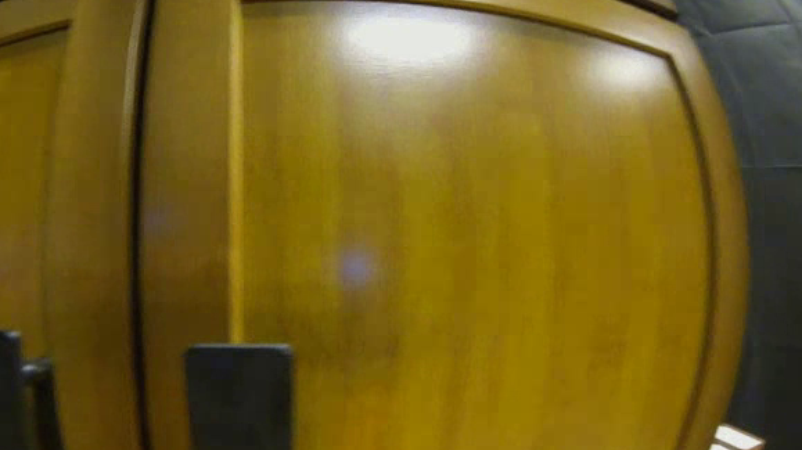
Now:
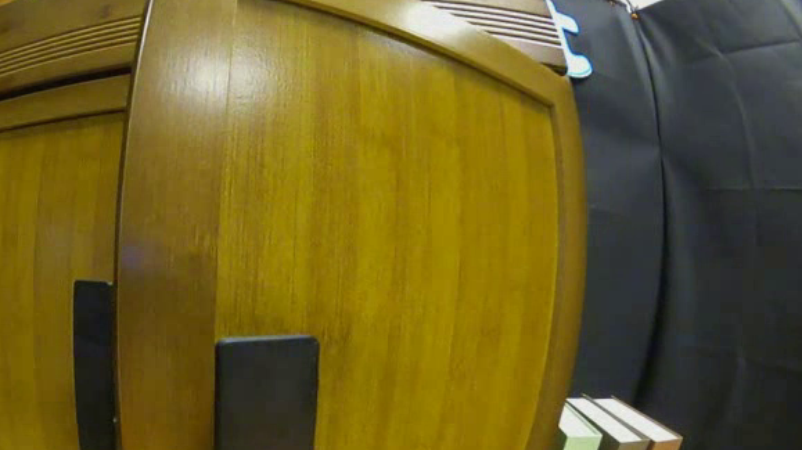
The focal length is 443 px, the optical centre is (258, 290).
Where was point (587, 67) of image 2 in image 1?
hidden
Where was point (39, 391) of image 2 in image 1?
out of view
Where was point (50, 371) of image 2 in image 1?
out of view
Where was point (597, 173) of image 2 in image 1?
hidden
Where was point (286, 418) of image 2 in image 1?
moved
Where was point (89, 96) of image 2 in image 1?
out of view
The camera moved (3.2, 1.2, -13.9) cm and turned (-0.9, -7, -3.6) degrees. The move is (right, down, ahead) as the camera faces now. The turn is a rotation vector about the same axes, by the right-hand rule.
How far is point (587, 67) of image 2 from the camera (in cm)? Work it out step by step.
Match in image 1: hidden, so can't triangulate
Depth by eye ~ 69.3 cm
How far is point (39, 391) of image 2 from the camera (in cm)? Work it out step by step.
Match in image 1: out of view, so can't triangulate
Depth by eye ~ 33.6 cm
